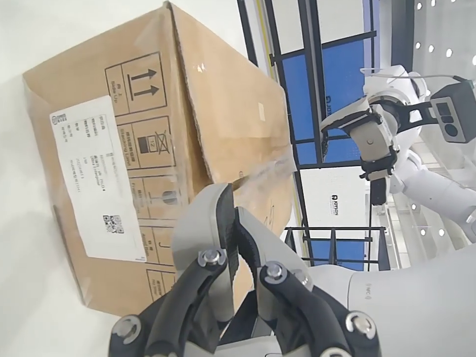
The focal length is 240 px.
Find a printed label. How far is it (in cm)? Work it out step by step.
Location: (96, 180)
Endpoints: (79, 104), (114, 259)
Size in the image = sqrt((114 - 79)^2 + (259 - 104)^2) = 159 px
Physical size: about 12.8 cm
Depth = focal length * physical size / size in the image = 240 * 12.8 / 159 = 19.3 cm
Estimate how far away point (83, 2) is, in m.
0.235
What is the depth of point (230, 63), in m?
0.205
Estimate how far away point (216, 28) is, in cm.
50.8
